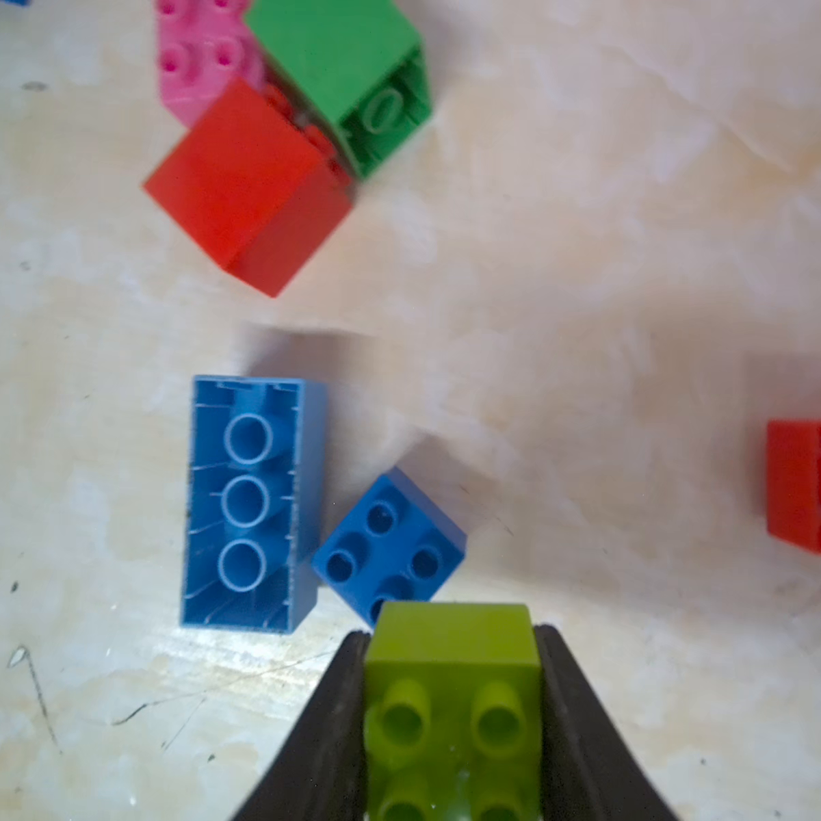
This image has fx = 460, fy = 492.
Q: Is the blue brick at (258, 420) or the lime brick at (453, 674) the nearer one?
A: The lime brick
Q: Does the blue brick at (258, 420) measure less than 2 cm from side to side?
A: No
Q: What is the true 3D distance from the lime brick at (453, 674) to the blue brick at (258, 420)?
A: 8.7 cm
